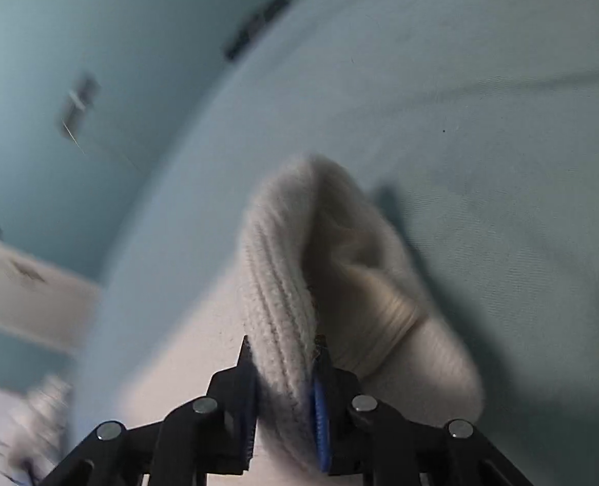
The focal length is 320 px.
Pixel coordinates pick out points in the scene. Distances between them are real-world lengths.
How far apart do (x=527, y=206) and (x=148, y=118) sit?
5.208 ft

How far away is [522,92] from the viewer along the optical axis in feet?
0.543

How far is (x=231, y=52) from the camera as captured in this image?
128.5cm

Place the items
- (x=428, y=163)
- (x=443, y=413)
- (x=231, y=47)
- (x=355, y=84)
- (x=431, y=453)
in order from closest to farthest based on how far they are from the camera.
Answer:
(x=431, y=453), (x=443, y=413), (x=428, y=163), (x=355, y=84), (x=231, y=47)

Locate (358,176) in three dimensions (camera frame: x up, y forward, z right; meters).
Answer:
(0.054, 0.248, 0.048)

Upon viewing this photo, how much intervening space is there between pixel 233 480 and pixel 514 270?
0.831 ft

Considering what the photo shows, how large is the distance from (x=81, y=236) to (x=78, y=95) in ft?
2.665

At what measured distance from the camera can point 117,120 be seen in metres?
1.280

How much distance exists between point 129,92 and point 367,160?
4.793 ft

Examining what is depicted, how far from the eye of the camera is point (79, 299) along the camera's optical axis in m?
1.737

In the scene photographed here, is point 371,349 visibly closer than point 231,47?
Yes

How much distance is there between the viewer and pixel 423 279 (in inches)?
6.85

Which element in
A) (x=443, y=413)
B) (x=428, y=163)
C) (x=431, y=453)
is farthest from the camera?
(x=428, y=163)

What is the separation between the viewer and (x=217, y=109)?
62.7cm

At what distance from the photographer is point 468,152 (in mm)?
185

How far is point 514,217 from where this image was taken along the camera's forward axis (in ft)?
0.490

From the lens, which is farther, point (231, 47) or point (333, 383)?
point (231, 47)

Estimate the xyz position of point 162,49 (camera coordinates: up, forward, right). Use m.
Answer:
(0.917, 1.168, -0.620)

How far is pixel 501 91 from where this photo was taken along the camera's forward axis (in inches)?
7.03

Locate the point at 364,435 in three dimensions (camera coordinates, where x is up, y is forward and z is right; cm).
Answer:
(-5.0, 7.0, 1.8)

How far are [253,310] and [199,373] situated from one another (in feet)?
0.734

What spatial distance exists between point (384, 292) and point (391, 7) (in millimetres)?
396

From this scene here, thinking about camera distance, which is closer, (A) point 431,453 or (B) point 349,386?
(A) point 431,453
